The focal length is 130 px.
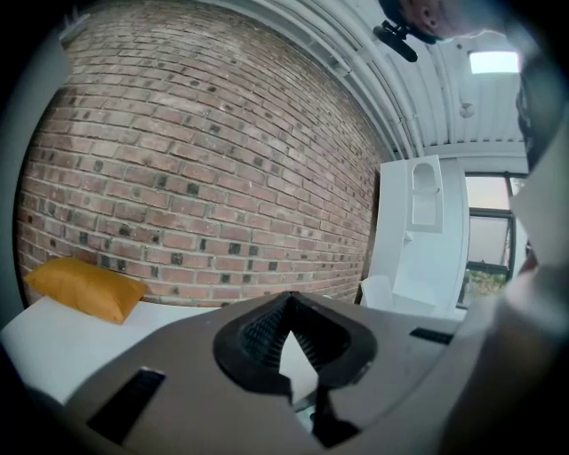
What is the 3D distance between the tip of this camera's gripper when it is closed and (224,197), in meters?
0.424

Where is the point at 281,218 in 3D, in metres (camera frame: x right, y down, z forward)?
(-0.019, -0.036, 0.574)

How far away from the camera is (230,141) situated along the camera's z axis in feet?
1.395

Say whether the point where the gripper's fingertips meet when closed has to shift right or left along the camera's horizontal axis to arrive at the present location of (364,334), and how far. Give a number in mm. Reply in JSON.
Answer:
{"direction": "right", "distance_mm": 26}

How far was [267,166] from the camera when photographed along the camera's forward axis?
0.518 meters

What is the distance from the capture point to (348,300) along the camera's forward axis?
3.309 ft

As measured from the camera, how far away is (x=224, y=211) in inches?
17.36

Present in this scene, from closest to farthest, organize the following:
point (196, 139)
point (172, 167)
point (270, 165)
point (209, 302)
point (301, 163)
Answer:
point (172, 167) → point (196, 139) → point (209, 302) → point (270, 165) → point (301, 163)

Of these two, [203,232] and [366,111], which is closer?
[203,232]

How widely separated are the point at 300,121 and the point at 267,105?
199 millimetres

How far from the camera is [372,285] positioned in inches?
26.37

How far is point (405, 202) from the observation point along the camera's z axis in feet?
2.881

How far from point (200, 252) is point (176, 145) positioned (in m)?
0.370

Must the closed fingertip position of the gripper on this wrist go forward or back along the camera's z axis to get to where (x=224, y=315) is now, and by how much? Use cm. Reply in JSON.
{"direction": "back", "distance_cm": 4.5}

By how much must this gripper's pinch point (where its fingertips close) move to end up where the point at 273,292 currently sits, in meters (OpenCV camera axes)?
(-0.065, 0.250, 0.464)

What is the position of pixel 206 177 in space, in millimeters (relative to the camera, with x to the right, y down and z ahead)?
(-265, -166, 397)

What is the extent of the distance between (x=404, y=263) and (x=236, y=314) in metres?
1.965

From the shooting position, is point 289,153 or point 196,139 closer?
point 196,139

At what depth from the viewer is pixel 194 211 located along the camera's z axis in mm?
385

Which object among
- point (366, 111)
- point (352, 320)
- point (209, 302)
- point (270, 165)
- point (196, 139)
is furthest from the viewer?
point (366, 111)

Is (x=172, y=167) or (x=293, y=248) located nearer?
(x=172, y=167)

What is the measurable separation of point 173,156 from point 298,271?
697mm

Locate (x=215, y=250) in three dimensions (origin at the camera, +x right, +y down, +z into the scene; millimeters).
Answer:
(-244, 82, 432)

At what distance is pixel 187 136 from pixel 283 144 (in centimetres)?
38.9

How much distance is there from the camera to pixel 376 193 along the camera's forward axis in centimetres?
117.1

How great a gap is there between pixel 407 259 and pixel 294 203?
1.659m

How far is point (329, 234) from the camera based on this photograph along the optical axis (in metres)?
0.767
